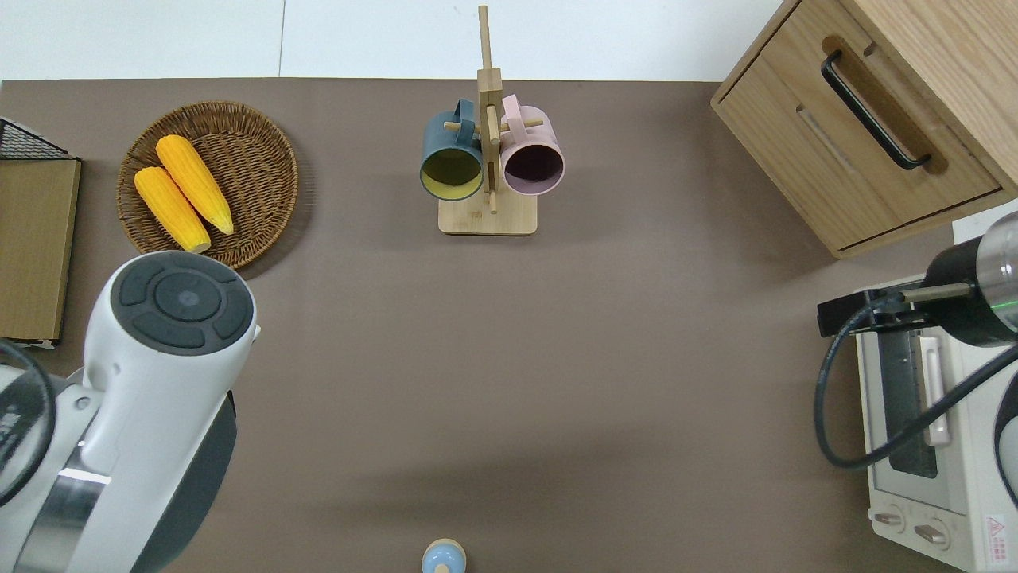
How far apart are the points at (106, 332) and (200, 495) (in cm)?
9.8
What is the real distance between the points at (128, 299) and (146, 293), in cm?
0.9
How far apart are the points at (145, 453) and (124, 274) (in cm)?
9.1
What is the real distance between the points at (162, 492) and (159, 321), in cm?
8.6
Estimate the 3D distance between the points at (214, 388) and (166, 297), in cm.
5.5
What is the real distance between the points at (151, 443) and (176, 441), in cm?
1.2
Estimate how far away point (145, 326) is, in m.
0.27
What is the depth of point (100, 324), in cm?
27.8
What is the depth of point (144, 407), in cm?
27.5
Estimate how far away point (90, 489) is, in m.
0.26
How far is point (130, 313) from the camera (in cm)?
27.5
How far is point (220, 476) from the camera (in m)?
0.31
